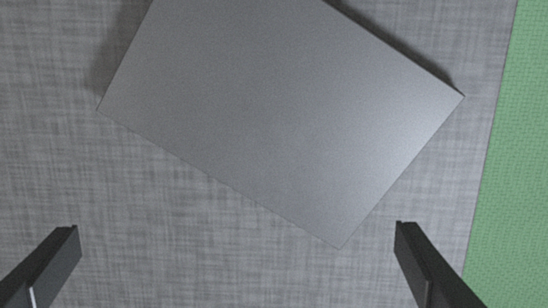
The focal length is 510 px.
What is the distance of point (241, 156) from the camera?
350mm

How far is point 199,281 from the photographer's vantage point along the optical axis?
1.376 feet

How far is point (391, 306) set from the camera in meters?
0.42

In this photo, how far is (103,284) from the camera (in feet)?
1.39

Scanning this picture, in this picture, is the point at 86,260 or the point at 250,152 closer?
the point at 250,152

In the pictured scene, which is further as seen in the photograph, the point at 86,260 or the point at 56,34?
the point at 86,260

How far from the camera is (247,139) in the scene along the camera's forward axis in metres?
0.34

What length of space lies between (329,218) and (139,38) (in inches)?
7.04

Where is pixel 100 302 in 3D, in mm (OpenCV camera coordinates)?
(-148, 127, 432)

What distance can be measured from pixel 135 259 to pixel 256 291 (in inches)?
4.04

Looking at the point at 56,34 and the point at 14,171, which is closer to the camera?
the point at 56,34

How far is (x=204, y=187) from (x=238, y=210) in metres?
0.03

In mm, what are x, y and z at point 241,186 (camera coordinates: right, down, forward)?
(-23, 23, 359)

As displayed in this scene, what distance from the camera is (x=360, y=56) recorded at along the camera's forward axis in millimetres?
320

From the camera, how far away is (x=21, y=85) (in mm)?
361

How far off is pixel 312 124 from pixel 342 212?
0.07m

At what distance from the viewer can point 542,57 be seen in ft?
4.09
